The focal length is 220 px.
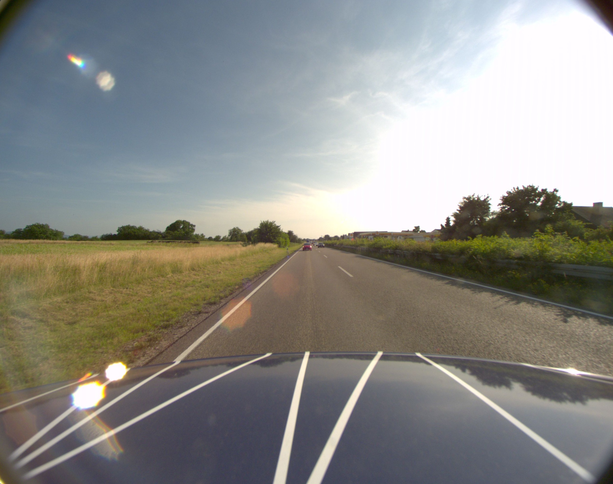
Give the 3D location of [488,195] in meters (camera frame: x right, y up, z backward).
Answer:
(27.25, 7.40, -32.50)

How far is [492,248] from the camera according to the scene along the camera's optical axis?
25.6 ft

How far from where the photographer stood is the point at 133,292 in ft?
25.2

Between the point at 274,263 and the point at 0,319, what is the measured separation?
13.4 meters

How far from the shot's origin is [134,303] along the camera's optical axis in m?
6.82

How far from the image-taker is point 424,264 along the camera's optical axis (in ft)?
38.6

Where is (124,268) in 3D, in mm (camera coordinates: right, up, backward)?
(-8744, -1161, -10254)

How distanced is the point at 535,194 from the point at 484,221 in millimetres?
8214

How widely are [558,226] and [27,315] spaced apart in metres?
36.7

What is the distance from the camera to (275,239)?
54.6 metres

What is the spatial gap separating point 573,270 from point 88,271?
1762 cm

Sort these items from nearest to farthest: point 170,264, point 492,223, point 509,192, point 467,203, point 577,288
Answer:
1. point 577,288
2. point 170,264
3. point 509,192
4. point 492,223
5. point 467,203

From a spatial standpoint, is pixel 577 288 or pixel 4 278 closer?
pixel 577 288

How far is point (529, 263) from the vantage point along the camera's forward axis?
6325mm

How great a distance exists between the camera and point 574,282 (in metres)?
5.61

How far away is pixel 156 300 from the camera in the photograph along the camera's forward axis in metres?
7.32

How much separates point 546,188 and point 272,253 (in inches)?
1372

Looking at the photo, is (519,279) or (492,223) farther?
(492,223)

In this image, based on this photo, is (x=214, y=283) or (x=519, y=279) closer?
(x=519, y=279)

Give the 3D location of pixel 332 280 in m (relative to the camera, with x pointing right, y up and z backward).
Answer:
(1.10, -1.55, -9.33)

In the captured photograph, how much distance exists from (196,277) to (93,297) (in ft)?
15.7

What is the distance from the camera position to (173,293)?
8.22m

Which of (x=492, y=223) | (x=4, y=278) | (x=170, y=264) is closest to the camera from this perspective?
(x=4, y=278)
